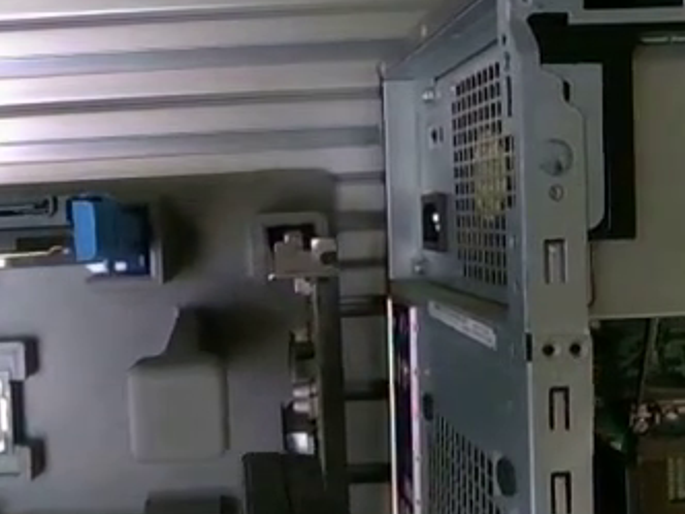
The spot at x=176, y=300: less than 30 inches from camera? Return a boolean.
True

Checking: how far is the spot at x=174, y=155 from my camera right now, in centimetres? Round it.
37 centimetres

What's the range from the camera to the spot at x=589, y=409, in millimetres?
222 millimetres

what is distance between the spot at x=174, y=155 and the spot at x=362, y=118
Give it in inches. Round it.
3 inches

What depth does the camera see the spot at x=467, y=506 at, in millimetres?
276 millimetres

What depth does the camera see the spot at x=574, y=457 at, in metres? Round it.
0.22 metres

